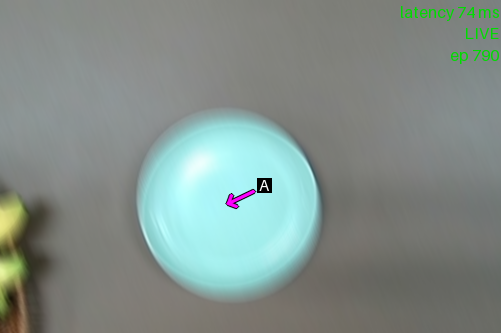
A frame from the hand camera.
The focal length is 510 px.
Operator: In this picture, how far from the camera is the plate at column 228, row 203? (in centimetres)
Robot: 58.1
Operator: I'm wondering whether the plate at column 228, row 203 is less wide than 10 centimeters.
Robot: no
